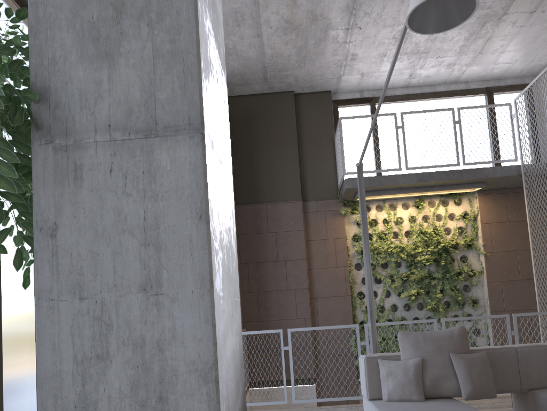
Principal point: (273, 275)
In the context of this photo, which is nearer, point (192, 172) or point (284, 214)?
point (192, 172)

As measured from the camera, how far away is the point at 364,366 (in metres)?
3.88

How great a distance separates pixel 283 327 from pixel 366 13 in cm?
482

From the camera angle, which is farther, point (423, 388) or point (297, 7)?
point (297, 7)

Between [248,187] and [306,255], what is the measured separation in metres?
1.57

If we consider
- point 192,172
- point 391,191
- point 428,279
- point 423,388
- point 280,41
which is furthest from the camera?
point 428,279

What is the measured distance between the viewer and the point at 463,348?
12.2 ft

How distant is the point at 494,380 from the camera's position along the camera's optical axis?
3.81m

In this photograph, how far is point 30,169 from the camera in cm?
116

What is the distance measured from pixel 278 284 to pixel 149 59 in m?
6.96

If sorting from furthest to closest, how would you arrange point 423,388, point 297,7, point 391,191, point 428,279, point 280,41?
1. point 428,279
2. point 391,191
3. point 280,41
4. point 297,7
5. point 423,388

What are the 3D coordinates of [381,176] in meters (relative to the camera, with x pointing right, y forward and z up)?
(1.69, 7.33, 1.55)

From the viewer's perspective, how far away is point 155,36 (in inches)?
43.0

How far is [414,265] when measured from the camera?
8.12 meters

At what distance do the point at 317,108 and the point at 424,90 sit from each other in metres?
1.96

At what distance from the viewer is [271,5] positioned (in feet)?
19.7

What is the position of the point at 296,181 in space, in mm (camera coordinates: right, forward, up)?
(404, 8153, 1651)

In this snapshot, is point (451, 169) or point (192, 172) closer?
point (192, 172)

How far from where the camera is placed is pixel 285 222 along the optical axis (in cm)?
809

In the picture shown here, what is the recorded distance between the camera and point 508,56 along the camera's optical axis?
763 cm

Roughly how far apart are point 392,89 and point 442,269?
3.35 meters

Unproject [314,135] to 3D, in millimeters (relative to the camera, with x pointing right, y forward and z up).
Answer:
(727, 8335, 2506)

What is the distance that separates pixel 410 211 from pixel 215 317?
7.76m
